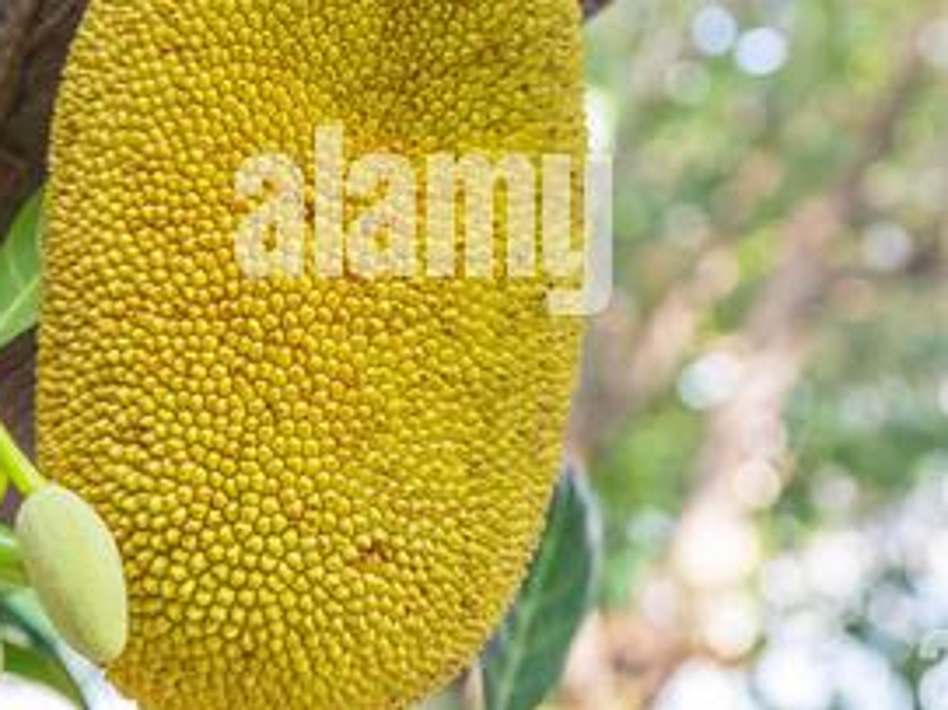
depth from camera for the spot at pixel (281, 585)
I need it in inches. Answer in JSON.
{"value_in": 45.0}
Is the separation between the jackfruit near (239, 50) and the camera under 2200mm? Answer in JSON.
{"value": true}
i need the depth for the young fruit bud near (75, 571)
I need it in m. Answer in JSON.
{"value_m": 1.043}
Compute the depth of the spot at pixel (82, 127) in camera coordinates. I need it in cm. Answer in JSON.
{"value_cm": 117.3}
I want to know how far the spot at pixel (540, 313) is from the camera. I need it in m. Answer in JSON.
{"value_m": 1.184}
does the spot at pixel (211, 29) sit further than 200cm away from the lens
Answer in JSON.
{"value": false}
